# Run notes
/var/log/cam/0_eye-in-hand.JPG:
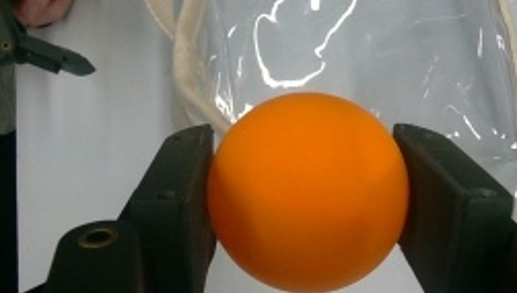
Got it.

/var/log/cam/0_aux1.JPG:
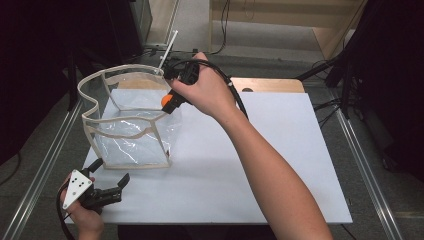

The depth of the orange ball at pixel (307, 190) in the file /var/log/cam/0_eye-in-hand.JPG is 8.8 cm.
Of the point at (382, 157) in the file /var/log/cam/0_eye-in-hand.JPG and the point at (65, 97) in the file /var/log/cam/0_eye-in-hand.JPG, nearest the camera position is the point at (382, 157) in the file /var/log/cam/0_eye-in-hand.JPG.
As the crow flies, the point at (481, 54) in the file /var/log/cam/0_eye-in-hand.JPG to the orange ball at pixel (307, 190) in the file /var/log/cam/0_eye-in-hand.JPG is 30.4 cm.
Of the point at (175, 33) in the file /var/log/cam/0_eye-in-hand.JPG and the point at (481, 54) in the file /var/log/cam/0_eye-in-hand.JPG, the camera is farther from the point at (481, 54) in the file /var/log/cam/0_eye-in-hand.JPG.
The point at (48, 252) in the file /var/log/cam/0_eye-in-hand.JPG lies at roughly 34.2 cm from the camera.
